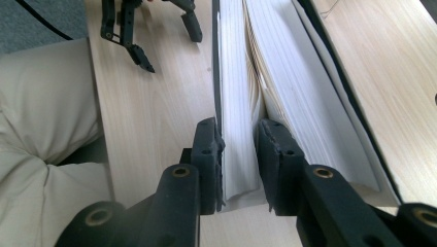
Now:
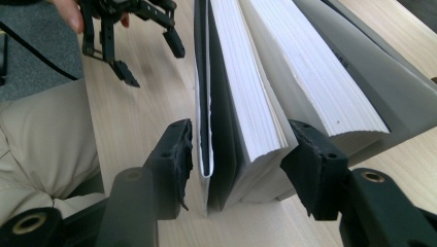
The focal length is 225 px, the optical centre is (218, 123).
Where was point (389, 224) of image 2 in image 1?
on the gripper
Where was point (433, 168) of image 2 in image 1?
[423, 178]
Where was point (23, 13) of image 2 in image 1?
out of view
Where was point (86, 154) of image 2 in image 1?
[83, 123]
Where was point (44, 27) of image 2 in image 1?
out of view
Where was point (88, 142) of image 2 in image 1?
[86, 110]
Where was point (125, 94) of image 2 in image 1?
[135, 66]
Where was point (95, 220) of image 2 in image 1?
on the gripper
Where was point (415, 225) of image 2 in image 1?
on the gripper
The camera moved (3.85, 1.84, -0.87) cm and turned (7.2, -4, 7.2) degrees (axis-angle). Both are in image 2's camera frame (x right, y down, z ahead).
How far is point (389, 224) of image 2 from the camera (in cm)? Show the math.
Same point in image 1: it moves with the camera, so can't triangulate
Depth by eye: about 5.0 cm
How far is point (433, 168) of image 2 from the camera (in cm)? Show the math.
Same point in image 1: (423, 178)
Lens distortion: small
Corrected for the turn = (423, 178) rotated by (-7.2, 4, -7.2) degrees = (470, 184)
Disparity in x = 470 - 433 = 37 px
Pixels from centre = 470 - 218 = 252 px
Depth = (focal length * move right - pixels from centre * move ahead) / disparity = (225 * 3.85 - 252 * (-0.87)) / 37 = (866.25 - (-219.24)) / 37 = 1085.49 / 37 = 29.3 cm
